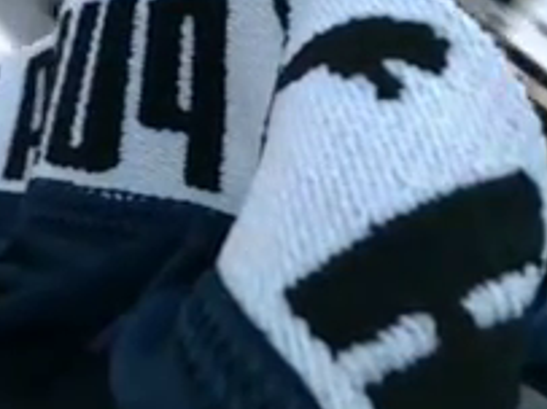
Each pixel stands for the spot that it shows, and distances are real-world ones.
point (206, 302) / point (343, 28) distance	2.6cm.
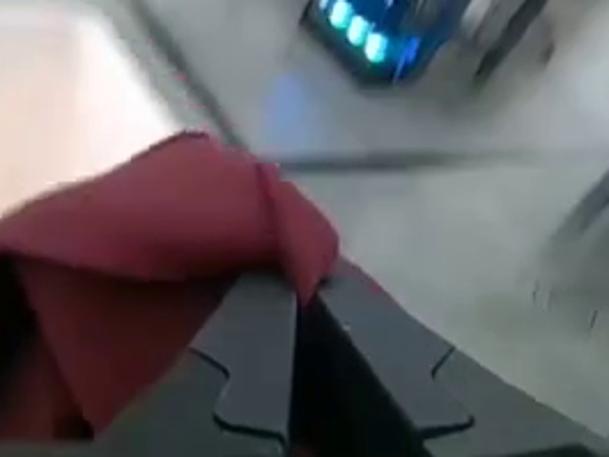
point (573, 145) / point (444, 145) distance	85.3cm.
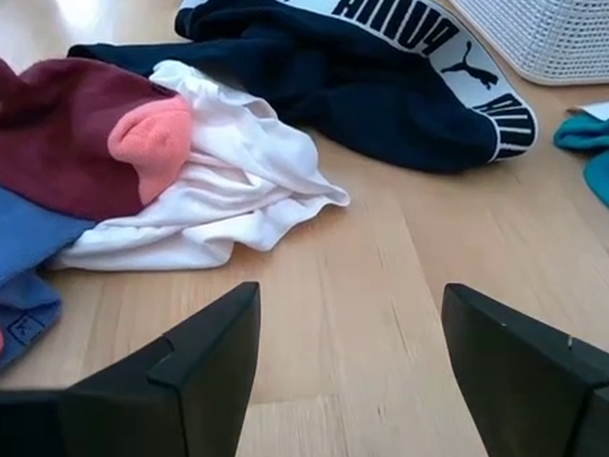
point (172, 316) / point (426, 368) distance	10.8cm.
